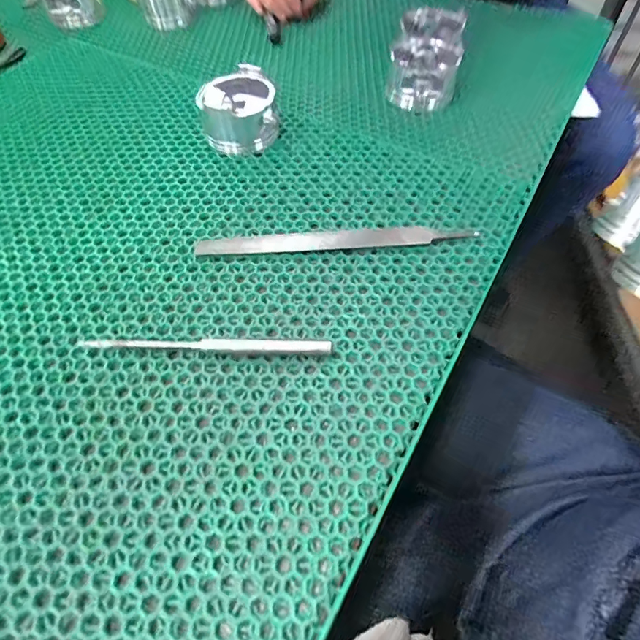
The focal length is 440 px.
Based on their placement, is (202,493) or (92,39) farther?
(92,39)

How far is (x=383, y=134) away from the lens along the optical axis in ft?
1.530

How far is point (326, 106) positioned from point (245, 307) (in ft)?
0.941

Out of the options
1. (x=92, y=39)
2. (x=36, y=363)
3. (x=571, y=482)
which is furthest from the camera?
(x=92, y=39)

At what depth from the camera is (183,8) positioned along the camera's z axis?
0.606 metres

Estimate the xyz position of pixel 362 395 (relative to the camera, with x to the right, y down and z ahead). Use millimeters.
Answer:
(30, 53, 304)

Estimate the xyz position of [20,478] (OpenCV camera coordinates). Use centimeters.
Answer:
(-18.9, 10.0, 27.5)

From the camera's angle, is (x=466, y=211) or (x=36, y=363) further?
(x=466, y=211)

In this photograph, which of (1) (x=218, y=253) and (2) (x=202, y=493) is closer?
(2) (x=202, y=493)

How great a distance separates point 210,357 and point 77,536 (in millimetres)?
134

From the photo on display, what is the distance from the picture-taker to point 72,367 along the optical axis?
12.52 inches

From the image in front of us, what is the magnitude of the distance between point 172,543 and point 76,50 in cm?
63.8

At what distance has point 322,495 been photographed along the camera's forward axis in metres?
0.268

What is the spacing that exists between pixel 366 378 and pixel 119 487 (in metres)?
0.175

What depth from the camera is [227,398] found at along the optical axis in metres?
0.304

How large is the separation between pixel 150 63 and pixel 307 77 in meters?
0.208

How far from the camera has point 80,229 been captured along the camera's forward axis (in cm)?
39.7

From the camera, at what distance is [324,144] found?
45.7 cm

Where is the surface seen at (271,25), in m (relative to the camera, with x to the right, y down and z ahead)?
(-0.067, -0.406, 0.601)

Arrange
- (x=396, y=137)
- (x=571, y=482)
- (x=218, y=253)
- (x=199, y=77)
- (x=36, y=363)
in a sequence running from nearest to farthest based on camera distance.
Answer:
(x=36, y=363), (x=218, y=253), (x=571, y=482), (x=396, y=137), (x=199, y=77)

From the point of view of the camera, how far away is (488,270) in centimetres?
36.3

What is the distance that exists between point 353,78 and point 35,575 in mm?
554

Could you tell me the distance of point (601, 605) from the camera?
0.937ft
